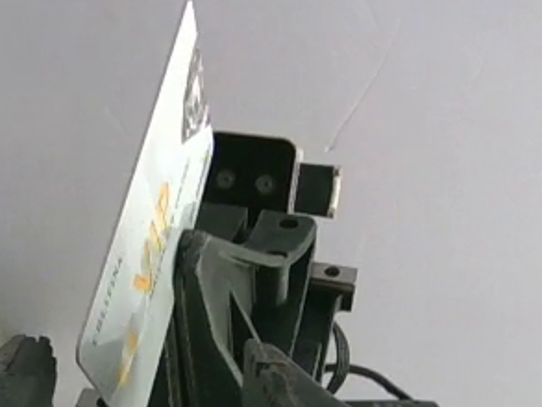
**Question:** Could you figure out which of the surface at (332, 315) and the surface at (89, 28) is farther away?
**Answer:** The surface at (89, 28)

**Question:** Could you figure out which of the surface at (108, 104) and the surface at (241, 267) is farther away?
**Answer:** The surface at (108, 104)

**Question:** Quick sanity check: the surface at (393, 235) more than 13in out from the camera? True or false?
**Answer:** True

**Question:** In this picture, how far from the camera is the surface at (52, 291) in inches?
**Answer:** 25.2in

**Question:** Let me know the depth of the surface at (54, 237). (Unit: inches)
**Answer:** 24.8in

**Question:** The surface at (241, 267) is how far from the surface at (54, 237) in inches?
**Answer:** 17.5in

